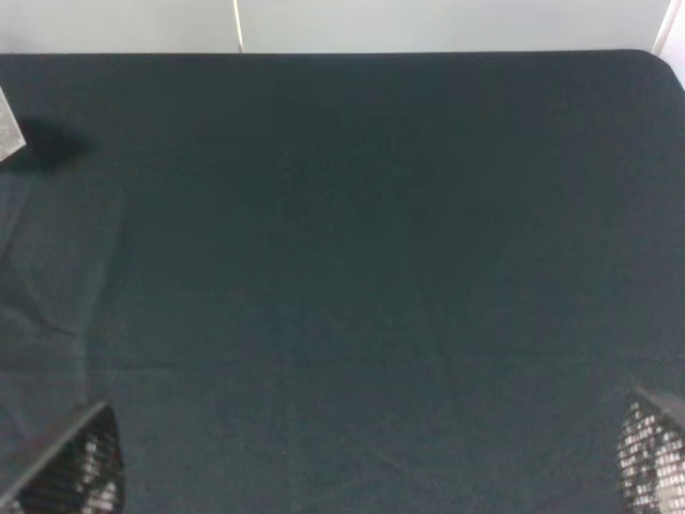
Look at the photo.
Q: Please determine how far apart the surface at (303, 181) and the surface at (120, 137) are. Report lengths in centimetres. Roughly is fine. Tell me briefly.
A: Looks like 17 cm.
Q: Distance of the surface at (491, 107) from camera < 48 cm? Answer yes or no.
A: no
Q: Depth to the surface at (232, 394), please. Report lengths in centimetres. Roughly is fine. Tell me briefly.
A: Close to 42 cm.
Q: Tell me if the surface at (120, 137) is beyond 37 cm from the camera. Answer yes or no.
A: yes
